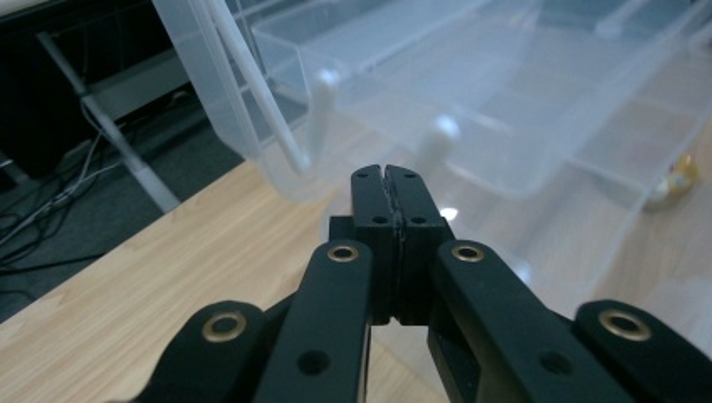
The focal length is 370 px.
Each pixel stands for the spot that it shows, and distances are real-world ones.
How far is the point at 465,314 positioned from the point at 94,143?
197.3 centimetres

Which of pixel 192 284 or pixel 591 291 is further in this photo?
pixel 192 284

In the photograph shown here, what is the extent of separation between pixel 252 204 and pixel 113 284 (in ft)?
0.48

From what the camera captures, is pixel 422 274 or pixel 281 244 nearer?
pixel 422 274

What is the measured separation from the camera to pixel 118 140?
1387mm

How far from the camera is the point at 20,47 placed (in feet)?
4.35

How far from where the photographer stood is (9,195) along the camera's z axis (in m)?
1.54

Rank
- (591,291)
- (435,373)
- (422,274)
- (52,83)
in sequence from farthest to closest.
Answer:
(52,83) > (591,291) > (435,373) > (422,274)

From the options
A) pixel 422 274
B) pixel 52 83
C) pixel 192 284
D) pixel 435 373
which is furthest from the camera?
pixel 52 83

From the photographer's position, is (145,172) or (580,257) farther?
(145,172)

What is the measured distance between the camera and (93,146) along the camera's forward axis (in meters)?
1.61

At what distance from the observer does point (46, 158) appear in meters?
1.59

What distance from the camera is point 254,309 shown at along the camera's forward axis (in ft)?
0.21

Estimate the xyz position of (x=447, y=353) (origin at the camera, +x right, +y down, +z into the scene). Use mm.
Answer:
(19, 32, 76)

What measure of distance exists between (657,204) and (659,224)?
0.94 inches

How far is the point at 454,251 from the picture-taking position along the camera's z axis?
0.08 m

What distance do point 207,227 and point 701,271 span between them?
42.4cm

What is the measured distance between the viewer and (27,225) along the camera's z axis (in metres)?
1.39

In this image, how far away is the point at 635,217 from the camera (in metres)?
0.31

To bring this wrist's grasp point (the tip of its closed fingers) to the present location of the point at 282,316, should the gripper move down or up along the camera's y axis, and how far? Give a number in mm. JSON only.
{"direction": "down", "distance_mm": 20}

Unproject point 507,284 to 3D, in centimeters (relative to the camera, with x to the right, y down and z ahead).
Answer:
(2.8, 1.5, 6.7)

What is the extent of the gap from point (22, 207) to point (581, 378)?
198.3 cm

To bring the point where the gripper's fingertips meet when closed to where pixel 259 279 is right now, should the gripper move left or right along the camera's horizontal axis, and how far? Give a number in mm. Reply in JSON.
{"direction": "left", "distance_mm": 95}

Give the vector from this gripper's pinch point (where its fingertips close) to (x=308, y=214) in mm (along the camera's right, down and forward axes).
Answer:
(-58, 10, 254)

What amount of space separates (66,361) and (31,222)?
1.51 m

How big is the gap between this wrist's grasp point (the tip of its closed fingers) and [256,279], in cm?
24.0

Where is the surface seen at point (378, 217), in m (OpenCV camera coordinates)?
(0.006, 0.004, 0.090)
